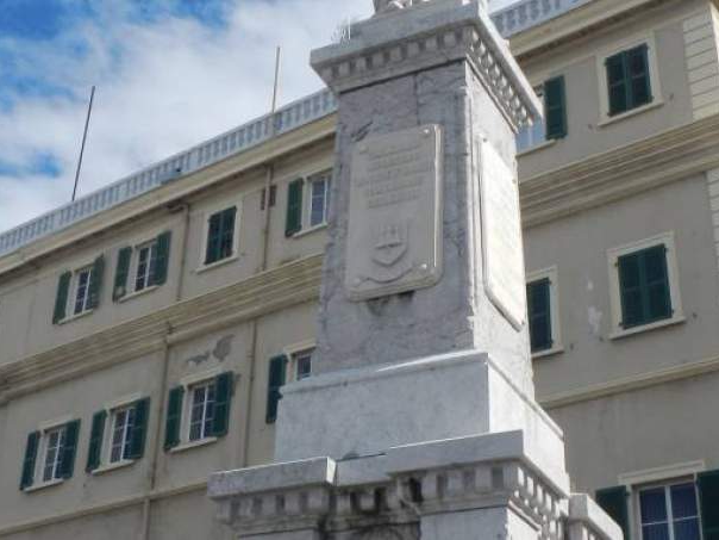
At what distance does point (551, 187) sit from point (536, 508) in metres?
14.0

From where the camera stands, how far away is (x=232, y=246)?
2567 centimetres

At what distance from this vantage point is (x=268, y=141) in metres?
25.7

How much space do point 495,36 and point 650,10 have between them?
41.4 ft

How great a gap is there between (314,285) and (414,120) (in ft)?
47.6

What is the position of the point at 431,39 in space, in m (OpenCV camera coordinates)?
(0.54, -1.72, 9.01)

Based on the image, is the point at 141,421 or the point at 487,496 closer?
the point at 487,496

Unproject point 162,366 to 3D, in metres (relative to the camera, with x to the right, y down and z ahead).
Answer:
(-4.15, 2.03, 25.33)

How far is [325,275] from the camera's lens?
8.67 metres

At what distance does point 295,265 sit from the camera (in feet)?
77.9

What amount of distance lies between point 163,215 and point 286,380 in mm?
6554

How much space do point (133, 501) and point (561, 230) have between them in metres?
10.4

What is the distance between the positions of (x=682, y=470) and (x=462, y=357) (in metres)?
10.7

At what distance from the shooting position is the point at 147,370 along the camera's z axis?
25.7 meters

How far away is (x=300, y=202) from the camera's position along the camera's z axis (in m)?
24.8

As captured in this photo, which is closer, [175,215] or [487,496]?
[487,496]

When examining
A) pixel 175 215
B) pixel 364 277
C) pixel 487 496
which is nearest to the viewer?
pixel 487 496

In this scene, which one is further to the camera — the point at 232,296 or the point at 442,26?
the point at 232,296

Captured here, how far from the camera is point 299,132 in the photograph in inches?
991

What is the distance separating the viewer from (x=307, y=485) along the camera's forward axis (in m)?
7.31

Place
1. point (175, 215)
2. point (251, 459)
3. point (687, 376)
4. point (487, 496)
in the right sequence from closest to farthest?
point (487, 496)
point (687, 376)
point (251, 459)
point (175, 215)

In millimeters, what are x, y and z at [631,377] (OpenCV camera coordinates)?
(4163, 1640, 18370)

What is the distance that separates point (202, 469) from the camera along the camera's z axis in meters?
23.5
